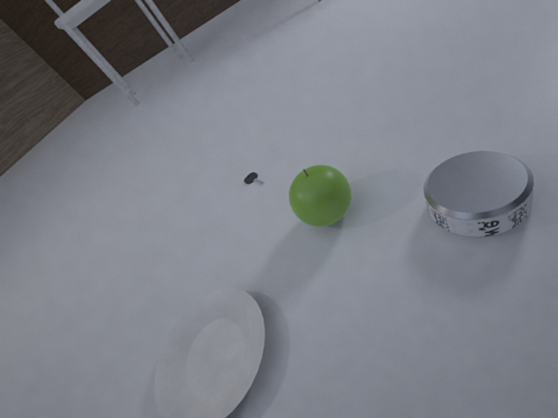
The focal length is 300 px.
what depth is the can seen at (x=479, y=194) at
Give it in cm.
26.1 centimetres
Distance from camera to the key seen at (x=252, y=178): does it exceed 120 centimetres?
nope
Estimate depth: point (x=348, y=200). Give it in cm.
34.0 centimetres
